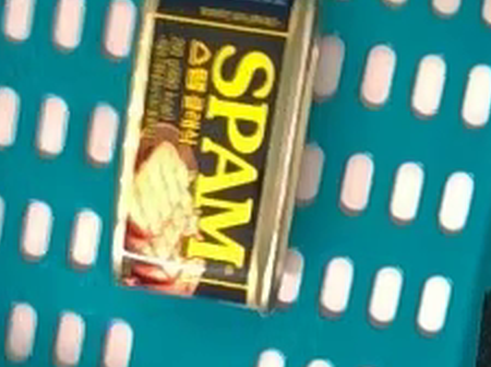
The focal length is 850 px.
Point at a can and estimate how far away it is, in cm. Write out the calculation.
Location: (225, 57)
Edge pixels: (127, 129), (300, 154)
Span in the image = √((300 - 127)² + (154 - 129)²) = 175 px
True span ≈ 5.2 cm
Depth = focal length × true span / span in the image = 850 × 5.2 / 175 = 25.3 cm
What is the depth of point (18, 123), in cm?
30.6
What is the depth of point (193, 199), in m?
0.254
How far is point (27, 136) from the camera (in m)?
0.307
